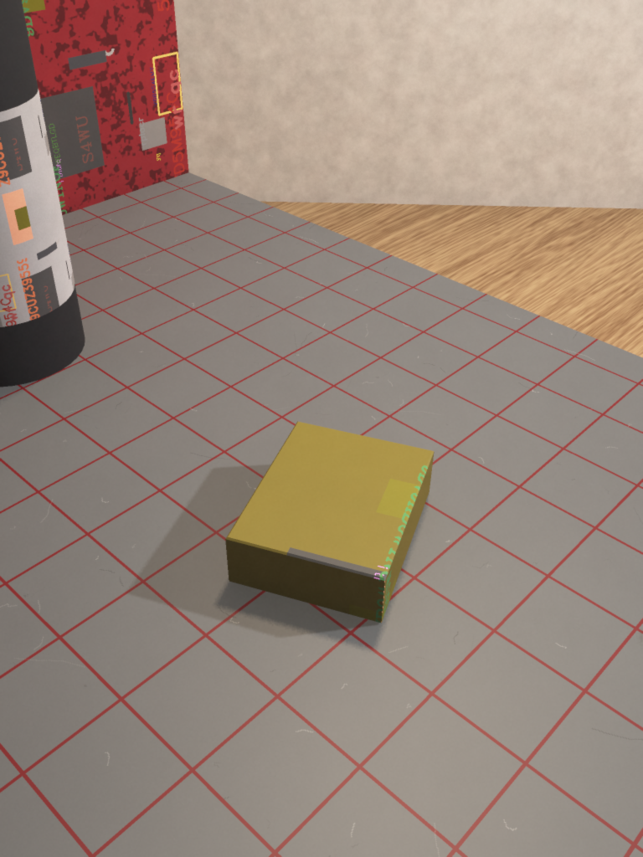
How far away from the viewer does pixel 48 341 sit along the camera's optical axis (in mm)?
498

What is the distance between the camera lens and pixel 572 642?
0.356 m

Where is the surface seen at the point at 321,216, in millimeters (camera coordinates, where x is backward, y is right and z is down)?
(-2737, 1, -688)

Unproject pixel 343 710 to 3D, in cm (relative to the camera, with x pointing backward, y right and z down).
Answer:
(-32.9, 0.9, 11.0)

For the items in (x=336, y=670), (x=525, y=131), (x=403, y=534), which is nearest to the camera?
(x=336, y=670)

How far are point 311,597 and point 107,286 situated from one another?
32.5cm

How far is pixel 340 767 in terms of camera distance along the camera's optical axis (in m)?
0.310

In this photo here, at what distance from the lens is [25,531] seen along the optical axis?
0.405 metres

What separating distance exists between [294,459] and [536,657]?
5.55 inches

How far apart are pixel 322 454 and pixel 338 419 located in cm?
7.2

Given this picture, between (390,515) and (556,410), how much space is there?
16.1 centimetres

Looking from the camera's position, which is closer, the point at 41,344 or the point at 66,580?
the point at 66,580

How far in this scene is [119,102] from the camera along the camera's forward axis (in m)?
0.708

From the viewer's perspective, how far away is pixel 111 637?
35.6cm

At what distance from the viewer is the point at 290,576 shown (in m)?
0.364

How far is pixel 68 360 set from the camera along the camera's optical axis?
0.518 meters

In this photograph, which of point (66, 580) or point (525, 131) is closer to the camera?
point (66, 580)
